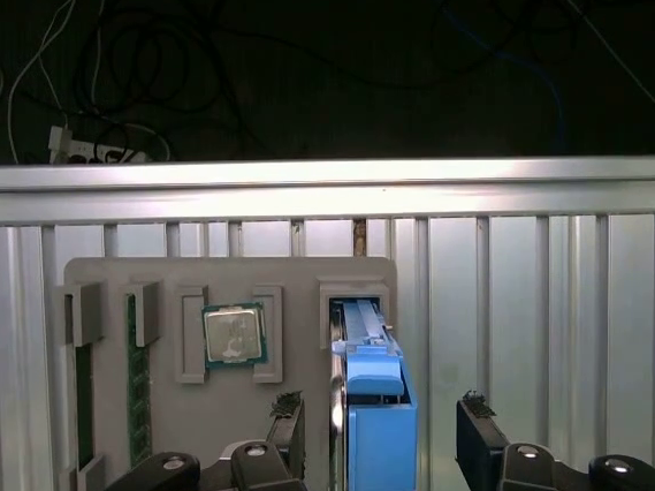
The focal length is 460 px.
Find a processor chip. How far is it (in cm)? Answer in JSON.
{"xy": [234, 333], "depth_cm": 27.2}
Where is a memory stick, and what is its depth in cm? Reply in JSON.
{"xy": [132, 385], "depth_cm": 26.2}
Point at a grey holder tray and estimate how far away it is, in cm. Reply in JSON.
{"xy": [165, 286], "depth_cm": 28.1}
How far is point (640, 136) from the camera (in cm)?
112.9
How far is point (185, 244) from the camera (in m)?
0.289
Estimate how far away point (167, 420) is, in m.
0.287
